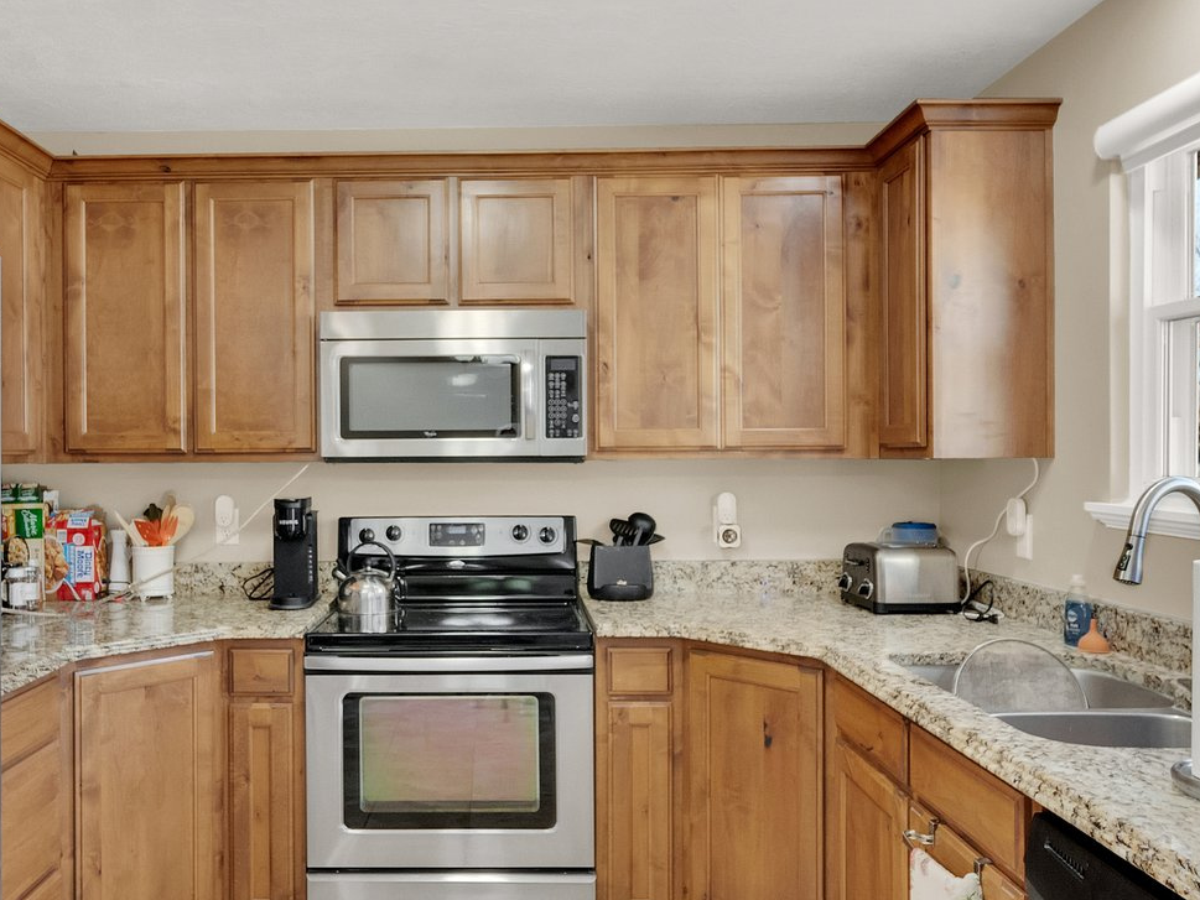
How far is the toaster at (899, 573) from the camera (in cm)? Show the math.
Endpoints: (839, 578), (960, 582)
True size ≈ 34.6 cm
Apparent size = √((960 - 839)² + (582 - 578)²) = 121 px
Focal length ≈ 1030 px
Distance = focal length · true size / apparent size = 1030 · 34.6 / 121 = 294.5 cm
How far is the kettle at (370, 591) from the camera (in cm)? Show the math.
Endpoints: (373, 539), (364, 632)
True size ≈ 26.9 cm
Apparent size = √((373 - 364)² + (632 - 539)²) = 93 px
Distance = focal length · true size / apparent size = 1030 · 26.9 / 93 = 297.9 cm
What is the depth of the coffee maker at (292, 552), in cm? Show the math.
Endpoints: (294, 497), (294, 608)
True size ≈ 34.1 cm
Apparent size = 608 - 497 = 111 px
Distance = focal length · true size / apparent size = 1030 · 34.1 / 111 = 316.4 cm
